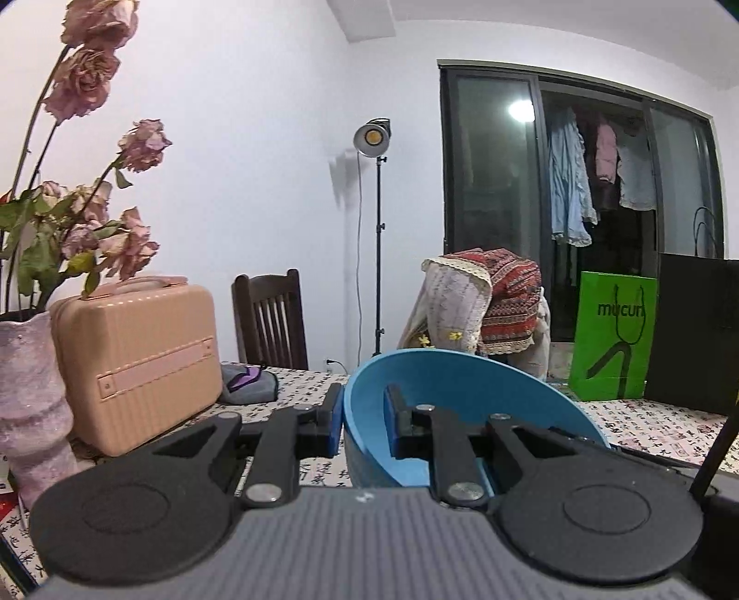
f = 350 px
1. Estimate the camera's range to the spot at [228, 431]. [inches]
3.4 in
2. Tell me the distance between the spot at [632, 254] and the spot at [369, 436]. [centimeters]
353.3 cm
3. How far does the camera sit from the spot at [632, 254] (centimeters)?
256.6 cm
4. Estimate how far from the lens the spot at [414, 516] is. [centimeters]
5.4 cm
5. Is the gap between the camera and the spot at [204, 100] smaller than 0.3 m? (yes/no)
no
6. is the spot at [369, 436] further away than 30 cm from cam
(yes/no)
no
